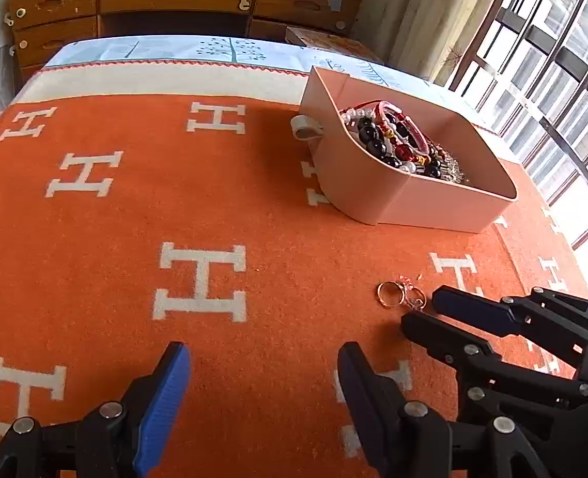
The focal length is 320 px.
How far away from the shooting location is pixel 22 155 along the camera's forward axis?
16.8 centimetres

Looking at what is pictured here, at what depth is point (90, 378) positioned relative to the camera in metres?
0.109

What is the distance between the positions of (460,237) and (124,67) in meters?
0.360

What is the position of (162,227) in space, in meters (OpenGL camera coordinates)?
(-0.073, 0.007, -0.166)

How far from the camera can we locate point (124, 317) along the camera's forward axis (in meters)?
0.131

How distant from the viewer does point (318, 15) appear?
0.853 meters

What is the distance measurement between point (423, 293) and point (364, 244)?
5.0 cm

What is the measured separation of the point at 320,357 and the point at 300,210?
0.093m

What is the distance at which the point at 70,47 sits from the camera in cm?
29.0

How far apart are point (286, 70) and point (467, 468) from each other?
1.253 ft

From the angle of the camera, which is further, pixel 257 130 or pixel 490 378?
pixel 257 130

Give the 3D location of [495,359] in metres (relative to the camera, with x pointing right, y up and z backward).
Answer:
(0.091, -0.051, -0.113)

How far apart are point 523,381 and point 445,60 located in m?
0.724

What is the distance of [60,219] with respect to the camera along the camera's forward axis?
5.89 inches

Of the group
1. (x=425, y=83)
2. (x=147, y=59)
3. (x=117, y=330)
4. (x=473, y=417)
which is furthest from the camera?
(x=425, y=83)

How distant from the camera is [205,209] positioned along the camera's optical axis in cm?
18.1

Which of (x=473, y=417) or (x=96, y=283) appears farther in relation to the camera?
(x=96, y=283)

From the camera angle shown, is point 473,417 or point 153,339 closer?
point 473,417

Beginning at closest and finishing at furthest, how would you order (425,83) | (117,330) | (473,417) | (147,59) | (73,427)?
(73,427)
(473,417)
(117,330)
(147,59)
(425,83)

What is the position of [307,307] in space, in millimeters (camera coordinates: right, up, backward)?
(7, -35, -161)

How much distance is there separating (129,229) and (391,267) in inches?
6.20

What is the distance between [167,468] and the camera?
0.098 meters

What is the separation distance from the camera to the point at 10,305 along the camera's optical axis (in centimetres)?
11.2
